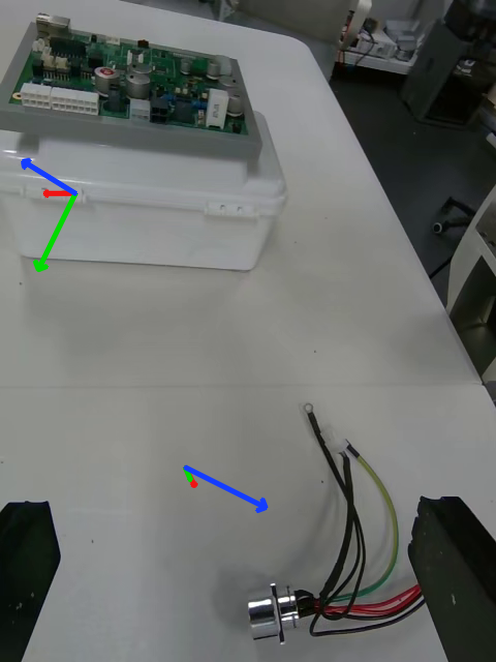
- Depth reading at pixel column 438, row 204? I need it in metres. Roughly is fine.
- About 2.01 metres.
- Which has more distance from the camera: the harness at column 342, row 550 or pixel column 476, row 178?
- Pixel column 476, row 178.
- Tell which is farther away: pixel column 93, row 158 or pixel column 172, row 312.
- Pixel column 172, row 312.
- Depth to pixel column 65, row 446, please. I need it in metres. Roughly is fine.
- About 0.30 metres.
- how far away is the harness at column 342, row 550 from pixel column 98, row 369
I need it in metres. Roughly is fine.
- About 0.24 metres.
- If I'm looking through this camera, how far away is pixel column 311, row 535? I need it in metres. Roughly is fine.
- About 0.30 metres.
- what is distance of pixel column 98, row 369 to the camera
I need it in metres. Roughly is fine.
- About 0.34 metres.
